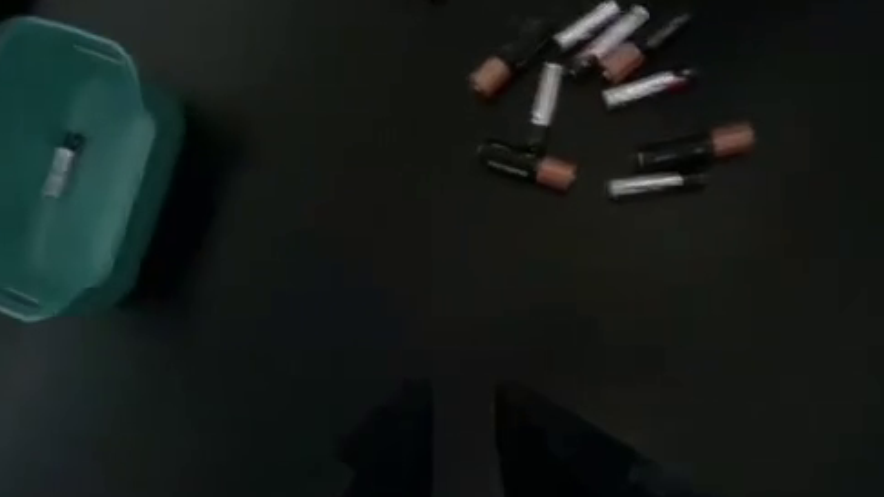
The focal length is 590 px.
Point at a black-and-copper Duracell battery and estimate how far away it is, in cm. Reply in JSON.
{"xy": [524, 48], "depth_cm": 29.5}
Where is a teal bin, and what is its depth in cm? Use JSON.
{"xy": [57, 177], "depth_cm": 37.0}
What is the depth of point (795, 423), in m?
0.269
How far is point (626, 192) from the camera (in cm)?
28.5
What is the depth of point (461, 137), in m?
0.313
